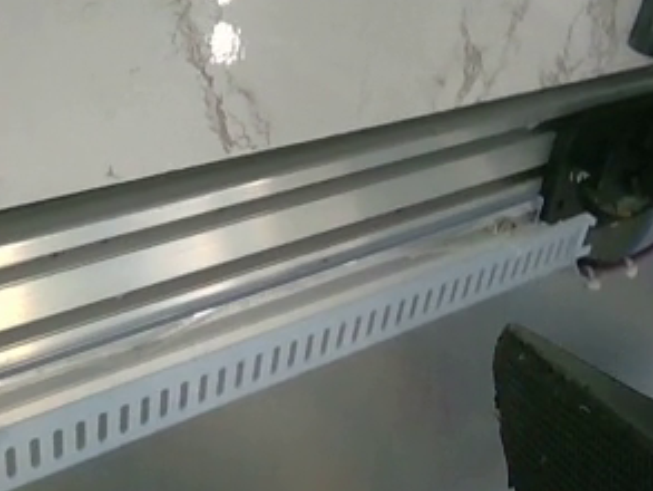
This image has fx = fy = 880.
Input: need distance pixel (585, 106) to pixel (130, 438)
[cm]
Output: About 31.9 centimeters
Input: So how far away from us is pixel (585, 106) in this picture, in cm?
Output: About 52.3 centimeters
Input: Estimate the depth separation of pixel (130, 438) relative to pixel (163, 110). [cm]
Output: About 7.8 centimeters
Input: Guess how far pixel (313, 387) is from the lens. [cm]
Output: About 48.7 centimeters
